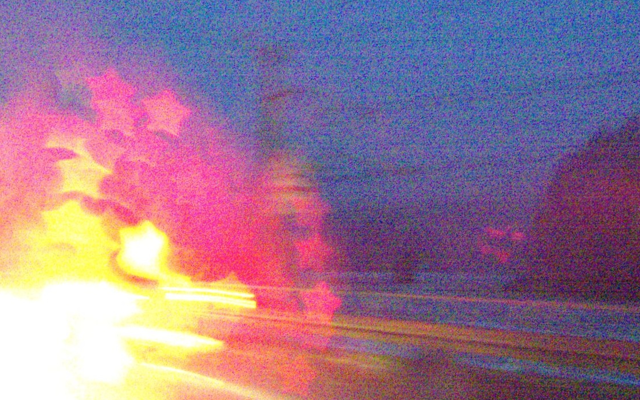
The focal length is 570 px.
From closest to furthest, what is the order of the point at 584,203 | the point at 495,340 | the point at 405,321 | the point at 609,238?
the point at 405,321 < the point at 495,340 < the point at 609,238 < the point at 584,203

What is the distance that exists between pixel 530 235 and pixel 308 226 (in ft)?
233

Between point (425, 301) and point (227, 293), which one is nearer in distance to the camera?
point (227, 293)

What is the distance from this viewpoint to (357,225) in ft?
29.0

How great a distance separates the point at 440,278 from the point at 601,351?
1719 cm

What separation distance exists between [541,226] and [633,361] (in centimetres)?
5338

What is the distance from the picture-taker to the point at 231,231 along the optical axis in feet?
29.5

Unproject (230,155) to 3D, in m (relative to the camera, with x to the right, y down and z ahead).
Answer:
(-1.39, -0.65, 9.00)

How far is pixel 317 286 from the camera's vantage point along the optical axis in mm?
8807

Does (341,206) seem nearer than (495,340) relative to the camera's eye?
Yes

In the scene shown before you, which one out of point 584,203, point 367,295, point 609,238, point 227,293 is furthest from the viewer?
point 584,203

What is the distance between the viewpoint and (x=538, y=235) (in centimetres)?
7301

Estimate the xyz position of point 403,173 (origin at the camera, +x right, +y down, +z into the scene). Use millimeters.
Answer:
(2068, -607, 14058)

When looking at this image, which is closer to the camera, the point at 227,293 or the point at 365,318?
the point at 227,293

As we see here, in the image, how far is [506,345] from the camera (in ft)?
76.0

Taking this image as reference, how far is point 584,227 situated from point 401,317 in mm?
61862

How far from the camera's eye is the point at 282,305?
5.24 m

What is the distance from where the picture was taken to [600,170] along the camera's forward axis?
60764mm

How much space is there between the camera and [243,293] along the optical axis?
4959mm

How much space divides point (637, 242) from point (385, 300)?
175 ft

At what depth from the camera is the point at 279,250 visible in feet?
37.8

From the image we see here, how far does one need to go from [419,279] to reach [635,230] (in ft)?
160

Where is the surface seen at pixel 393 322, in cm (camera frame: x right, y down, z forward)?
(92, 149, 697)
